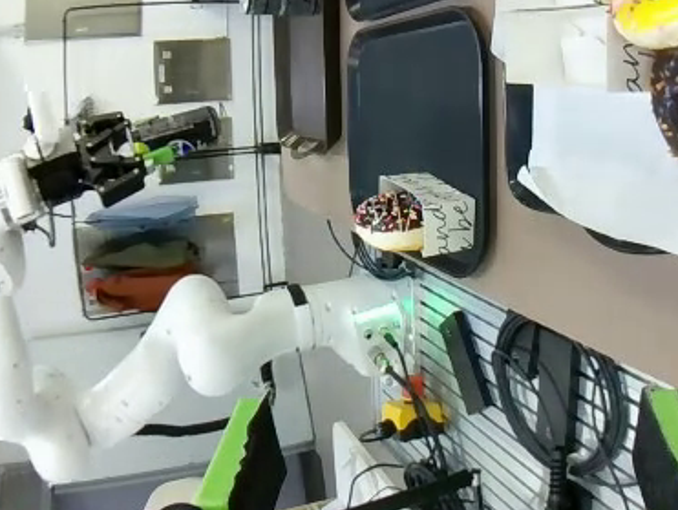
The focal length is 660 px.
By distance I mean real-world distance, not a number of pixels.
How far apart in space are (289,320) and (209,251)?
3681 mm

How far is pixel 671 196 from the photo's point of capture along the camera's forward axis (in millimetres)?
362

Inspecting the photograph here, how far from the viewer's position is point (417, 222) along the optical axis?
623 mm

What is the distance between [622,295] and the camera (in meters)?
0.442

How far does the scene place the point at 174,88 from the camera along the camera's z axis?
14.341ft

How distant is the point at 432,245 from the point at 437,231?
0.63 inches

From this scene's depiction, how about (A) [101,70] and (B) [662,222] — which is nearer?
(B) [662,222]

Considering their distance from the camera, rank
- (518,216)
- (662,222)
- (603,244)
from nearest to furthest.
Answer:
(662,222) < (603,244) < (518,216)

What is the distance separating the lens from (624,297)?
17.32 inches

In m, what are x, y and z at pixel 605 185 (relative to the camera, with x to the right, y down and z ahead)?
(0.179, -0.046, 0.418)

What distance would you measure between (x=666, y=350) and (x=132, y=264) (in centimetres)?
451.5

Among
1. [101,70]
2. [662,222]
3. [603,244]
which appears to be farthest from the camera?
[101,70]

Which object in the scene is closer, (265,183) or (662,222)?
(662,222)

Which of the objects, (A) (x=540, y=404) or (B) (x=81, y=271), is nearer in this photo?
(A) (x=540, y=404)

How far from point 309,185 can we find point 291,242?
143.06 inches

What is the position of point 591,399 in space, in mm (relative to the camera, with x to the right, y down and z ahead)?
(287, 170, 713)

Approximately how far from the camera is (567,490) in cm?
74.7

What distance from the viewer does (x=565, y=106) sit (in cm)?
45.1

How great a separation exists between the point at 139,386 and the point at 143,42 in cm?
373.0

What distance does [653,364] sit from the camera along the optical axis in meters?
0.420

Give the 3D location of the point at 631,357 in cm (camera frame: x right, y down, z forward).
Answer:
(20.9, 7.6, 44.1)

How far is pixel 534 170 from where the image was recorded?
48.5 cm

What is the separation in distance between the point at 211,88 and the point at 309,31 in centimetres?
362.0
